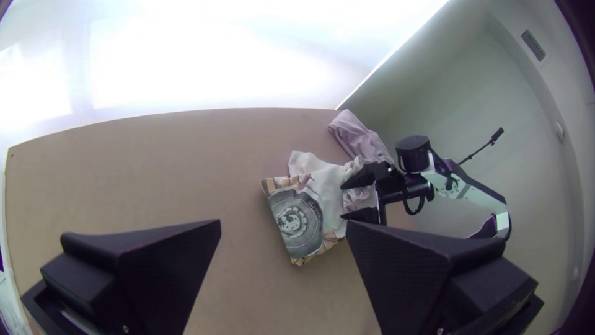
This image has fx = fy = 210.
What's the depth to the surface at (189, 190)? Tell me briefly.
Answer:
Measured from the camera, the surface at (189, 190) is 0.384 meters away.
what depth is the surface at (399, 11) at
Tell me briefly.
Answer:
From the lens, the surface at (399, 11) is about 0.645 meters away.
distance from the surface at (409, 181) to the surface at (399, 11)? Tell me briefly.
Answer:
The distance separating the surface at (409, 181) and the surface at (399, 11) is roughly 0.827 meters.
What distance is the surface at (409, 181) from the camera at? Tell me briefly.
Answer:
From where the picture was taken, the surface at (409, 181) is about 0.376 meters away.
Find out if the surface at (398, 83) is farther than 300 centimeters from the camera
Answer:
nope
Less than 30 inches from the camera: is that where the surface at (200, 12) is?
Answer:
yep
